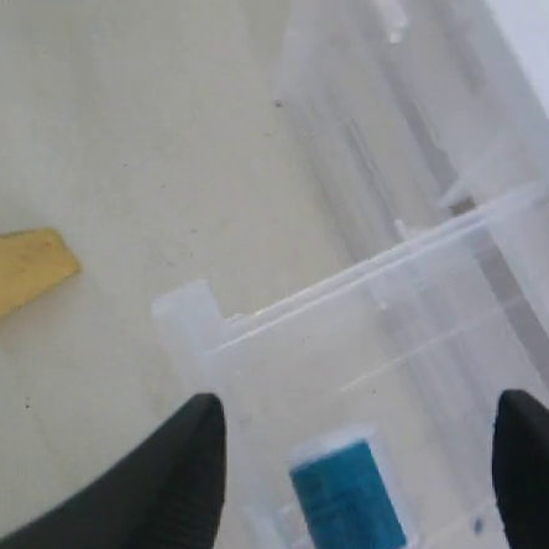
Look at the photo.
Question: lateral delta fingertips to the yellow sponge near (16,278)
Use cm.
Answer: The horizontal offset in the image from the tool tip to the yellow sponge near (16,278) is 19.8 centimeters left.

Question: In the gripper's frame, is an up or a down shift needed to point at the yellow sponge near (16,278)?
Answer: In the gripper's frame, pointing straight at the yellow sponge near (16,278) requires the gripper to move down.

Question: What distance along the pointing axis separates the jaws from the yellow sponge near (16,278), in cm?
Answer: The forward offset of the yellow sponge near (16,278) from the gripper's fingertips along the tool axis is 23.1 centimeters.

